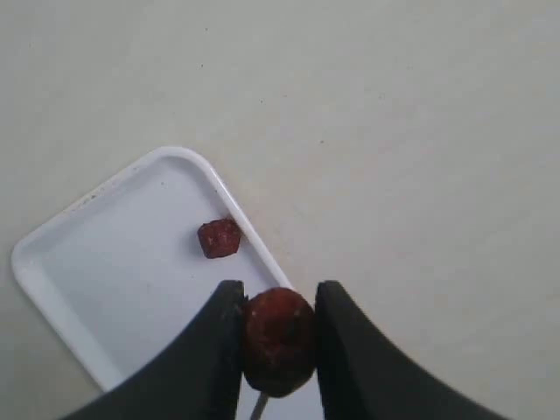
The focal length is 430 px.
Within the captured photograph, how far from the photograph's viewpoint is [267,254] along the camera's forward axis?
0.916 feet

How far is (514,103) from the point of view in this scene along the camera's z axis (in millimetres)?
228

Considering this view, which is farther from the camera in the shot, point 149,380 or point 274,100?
point 274,100

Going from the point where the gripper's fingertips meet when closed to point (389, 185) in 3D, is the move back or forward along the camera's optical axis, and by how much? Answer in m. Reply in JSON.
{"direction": "forward", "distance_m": 0.136}

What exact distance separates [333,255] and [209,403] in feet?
0.713

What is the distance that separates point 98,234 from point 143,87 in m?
0.114

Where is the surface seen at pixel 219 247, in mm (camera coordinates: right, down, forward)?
(-37, 34, 270)

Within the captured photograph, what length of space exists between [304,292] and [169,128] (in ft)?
0.462

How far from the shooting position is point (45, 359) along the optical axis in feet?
1.222

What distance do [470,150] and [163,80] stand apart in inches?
7.30

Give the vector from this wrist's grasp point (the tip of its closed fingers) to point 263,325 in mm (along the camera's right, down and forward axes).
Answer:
(-3, 0, -16)

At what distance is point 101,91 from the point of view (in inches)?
11.04

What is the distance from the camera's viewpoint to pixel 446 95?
0.768 feet

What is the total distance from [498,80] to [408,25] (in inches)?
2.15

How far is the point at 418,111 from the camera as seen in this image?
0.786ft

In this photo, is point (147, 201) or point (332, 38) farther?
point (147, 201)

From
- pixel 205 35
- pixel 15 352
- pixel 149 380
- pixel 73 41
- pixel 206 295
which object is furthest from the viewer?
pixel 15 352

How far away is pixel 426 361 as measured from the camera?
0.288 metres

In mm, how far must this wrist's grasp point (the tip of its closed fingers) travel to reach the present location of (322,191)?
153

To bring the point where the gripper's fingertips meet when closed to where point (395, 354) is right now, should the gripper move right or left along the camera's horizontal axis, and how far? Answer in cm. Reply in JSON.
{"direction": "right", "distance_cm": 2.2}

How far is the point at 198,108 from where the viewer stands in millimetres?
268

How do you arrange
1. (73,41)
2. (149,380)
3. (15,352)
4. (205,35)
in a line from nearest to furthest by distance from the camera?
(149,380)
(205,35)
(73,41)
(15,352)

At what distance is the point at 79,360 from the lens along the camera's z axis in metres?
0.349

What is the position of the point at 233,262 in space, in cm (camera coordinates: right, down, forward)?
(-3.1, 4.7, 29.6)

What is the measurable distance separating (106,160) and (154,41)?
0.088 metres

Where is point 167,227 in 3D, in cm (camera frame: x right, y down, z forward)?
(-7.7, 2.3, 29.8)
